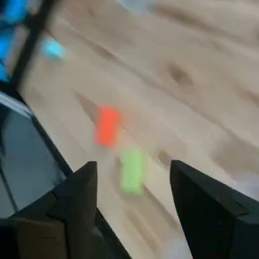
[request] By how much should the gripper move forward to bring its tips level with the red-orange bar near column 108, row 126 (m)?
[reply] 0.270 m.
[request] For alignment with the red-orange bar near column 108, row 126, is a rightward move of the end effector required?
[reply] No.
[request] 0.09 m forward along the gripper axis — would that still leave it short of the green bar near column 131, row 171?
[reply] Yes.
